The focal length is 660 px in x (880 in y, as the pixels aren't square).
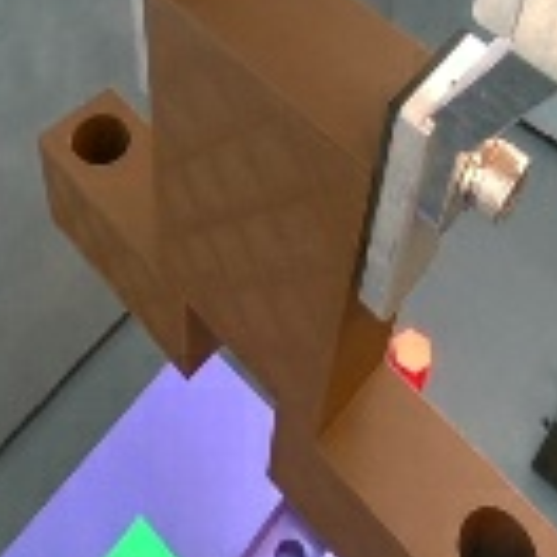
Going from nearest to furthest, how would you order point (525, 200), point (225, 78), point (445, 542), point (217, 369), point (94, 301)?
point (225, 78) → point (445, 542) → point (217, 369) → point (94, 301) → point (525, 200)

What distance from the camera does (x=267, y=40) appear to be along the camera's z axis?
0.14 m

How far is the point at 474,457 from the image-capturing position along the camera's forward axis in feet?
0.59

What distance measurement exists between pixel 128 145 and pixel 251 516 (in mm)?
201

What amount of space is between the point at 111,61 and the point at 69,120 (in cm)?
27.4

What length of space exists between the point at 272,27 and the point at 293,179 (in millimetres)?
25

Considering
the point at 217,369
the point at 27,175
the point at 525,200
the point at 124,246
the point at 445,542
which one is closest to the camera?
the point at 445,542

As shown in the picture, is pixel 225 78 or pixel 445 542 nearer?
pixel 225 78

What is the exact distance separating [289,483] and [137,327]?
1.048 feet

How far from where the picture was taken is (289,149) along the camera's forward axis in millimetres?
131

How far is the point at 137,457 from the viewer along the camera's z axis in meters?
0.39

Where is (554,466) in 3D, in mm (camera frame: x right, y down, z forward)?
(179, 92, 440)

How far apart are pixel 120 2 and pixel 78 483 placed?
26.9cm

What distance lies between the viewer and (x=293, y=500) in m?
0.20

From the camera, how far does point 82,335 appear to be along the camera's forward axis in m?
0.47

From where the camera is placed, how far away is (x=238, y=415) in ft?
1.32

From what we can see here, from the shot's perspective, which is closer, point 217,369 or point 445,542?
point 445,542

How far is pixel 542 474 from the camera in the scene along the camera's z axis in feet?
1.48

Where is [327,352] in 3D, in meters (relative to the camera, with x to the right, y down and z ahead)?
(0.011, 0.013, 0.152)

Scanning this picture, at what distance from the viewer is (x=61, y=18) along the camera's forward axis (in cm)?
45.9

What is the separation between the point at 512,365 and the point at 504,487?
1.119ft

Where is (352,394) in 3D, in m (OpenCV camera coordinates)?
(0.020, 0.024, 0.182)

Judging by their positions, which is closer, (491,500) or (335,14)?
(335,14)
